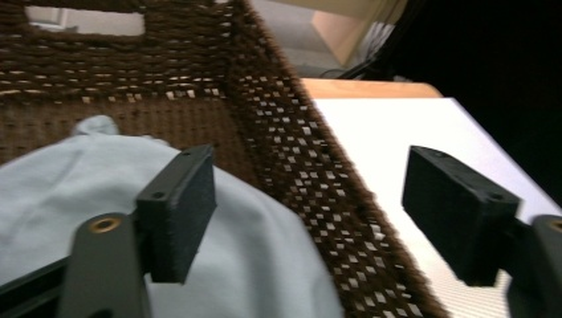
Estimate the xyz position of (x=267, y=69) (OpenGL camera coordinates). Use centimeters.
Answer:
(-1.2, 7.8, -25.0)

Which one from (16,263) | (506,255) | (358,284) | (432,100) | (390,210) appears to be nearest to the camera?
(506,255)

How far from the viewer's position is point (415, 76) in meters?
1.358

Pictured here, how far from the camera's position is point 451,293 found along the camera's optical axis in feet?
0.926

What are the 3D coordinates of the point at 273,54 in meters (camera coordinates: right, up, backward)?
(-0.006, 0.087, -0.238)

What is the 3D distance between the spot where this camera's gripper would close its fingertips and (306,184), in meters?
0.106

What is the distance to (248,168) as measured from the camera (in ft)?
0.976

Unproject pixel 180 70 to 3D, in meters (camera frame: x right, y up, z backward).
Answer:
(-0.110, 0.097, -0.316)

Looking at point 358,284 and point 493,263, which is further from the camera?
point 358,284

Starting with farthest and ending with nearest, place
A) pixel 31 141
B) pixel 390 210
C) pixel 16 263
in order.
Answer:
1. pixel 390 210
2. pixel 31 141
3. pixel 16 263

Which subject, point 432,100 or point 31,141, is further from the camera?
point 432,100

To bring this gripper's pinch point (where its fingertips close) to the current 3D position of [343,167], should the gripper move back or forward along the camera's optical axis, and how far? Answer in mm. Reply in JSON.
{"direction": "forward", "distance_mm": 65}

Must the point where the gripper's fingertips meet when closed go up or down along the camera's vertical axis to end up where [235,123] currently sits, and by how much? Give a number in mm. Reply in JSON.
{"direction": "up", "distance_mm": 48}

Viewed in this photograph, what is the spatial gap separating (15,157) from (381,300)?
0.992ft

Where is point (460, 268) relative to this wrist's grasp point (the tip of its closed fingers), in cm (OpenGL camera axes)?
(3.8, -2.1, 3.8)

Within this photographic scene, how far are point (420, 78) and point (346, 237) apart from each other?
136.5cm

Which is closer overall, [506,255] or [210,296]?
[506,255]

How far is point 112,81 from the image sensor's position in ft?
0.962

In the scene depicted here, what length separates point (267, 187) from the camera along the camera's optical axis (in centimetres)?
27.9

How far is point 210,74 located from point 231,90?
33mm

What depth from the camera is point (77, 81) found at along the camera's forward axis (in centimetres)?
27.9

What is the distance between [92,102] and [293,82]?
0.714ft

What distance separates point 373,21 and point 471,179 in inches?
74.68

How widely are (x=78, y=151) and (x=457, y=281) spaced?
1.147 feet

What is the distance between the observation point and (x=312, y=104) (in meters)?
0.204

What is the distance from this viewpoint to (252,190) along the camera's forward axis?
0.579ft

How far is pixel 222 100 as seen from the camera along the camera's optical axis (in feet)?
1.137
